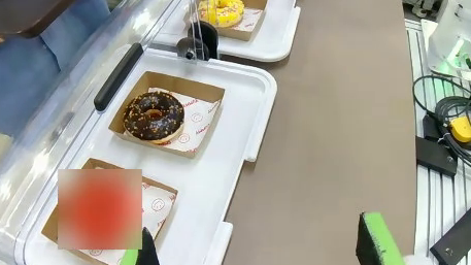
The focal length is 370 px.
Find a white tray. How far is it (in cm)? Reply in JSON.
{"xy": [195, 236], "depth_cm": 45.4}
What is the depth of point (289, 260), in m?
0.44
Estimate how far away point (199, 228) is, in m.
0.46
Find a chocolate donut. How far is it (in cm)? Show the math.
Position in the image: (154, 118)
Edge pixels: (124, 118), (183, 118)
Size in pixels = 183 − 124 = 59 px
True size ≈ 9.0 cm
Depth = focal length × true size ÷ size in pixels = 370 × 9.0 ÷ 59 = 56.4 cm
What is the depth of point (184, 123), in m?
0.57
